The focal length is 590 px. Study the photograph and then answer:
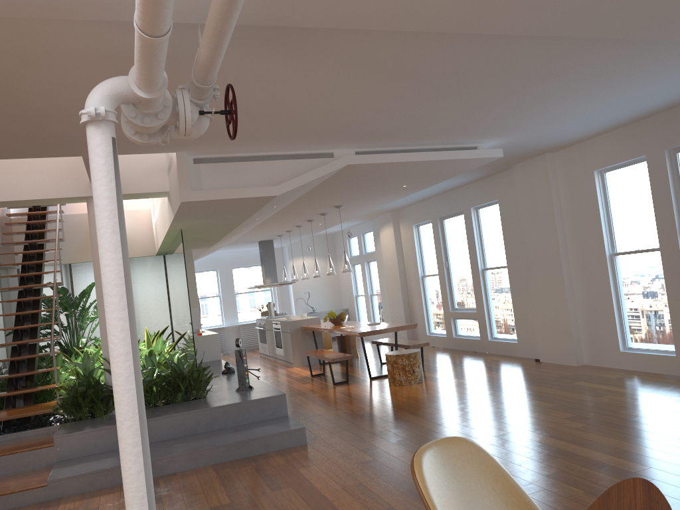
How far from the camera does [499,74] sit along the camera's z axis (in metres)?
4.15

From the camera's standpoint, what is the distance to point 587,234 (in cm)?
712

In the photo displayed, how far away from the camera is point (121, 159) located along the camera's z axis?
6098mm

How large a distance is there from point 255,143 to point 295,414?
3086 millimetres

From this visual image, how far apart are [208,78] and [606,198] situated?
18.6ft

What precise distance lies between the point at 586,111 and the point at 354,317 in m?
9.88

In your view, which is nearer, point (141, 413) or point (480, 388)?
point (141, 413)

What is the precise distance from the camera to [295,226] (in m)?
10.7

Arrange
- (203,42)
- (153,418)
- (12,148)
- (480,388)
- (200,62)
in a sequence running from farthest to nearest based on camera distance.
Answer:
(480,388), (153,418), (12,148), (200,62), (203,42)

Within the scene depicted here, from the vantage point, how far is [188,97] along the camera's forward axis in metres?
2.65

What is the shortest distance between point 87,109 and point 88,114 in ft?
0.07

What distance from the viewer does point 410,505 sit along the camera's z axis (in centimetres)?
357

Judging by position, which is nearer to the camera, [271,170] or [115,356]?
[115,356]

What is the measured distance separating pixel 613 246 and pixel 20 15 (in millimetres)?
6423

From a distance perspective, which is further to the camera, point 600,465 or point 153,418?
point 153,418

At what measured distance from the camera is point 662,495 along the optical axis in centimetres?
206

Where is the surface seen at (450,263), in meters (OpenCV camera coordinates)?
(1.94, 0.16, 10.33)

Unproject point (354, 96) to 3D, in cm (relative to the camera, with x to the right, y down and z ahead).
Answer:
(11, -114, 424)

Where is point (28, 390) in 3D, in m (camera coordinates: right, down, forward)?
(-3.23, 1.40, 6.10)

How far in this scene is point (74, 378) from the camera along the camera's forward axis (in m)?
6.15

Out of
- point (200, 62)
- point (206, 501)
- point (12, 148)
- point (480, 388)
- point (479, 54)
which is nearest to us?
point (200, 62)

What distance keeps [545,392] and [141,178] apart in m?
4.77

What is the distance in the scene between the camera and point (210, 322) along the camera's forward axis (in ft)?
49.2
